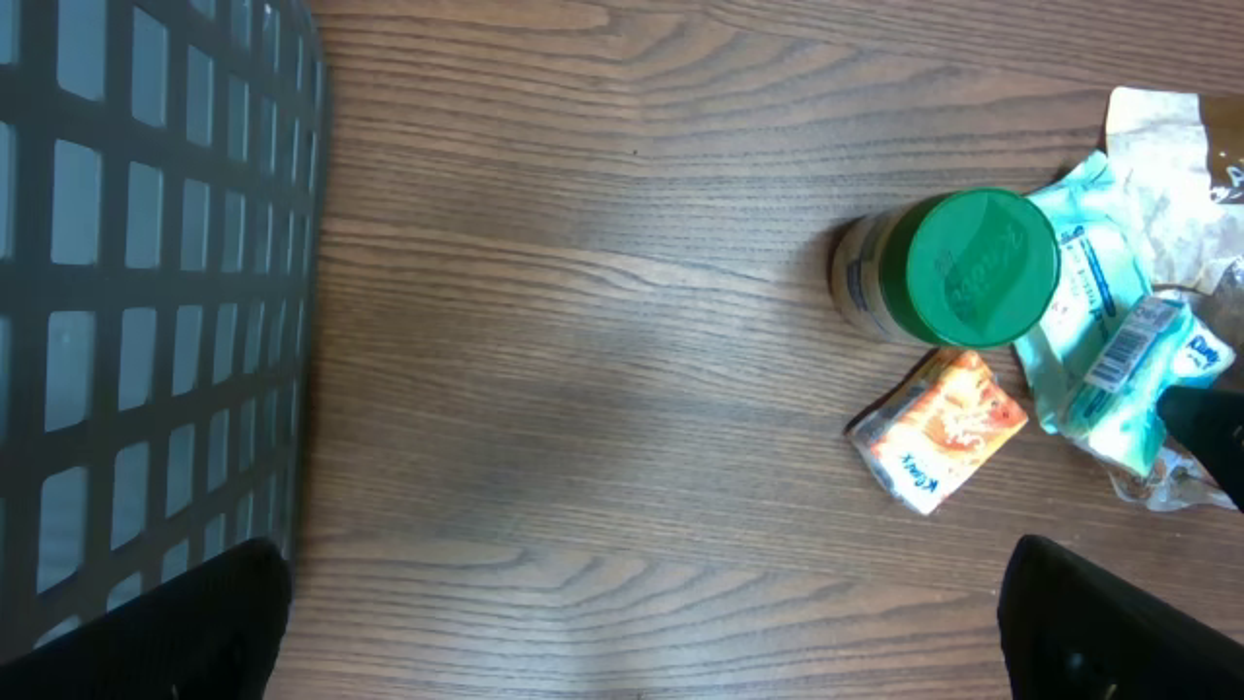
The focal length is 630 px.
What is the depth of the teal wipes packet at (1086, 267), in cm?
34.1
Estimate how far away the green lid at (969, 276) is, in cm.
23.8
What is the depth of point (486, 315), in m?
0.33
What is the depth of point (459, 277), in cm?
32.6
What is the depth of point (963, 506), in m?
0.35
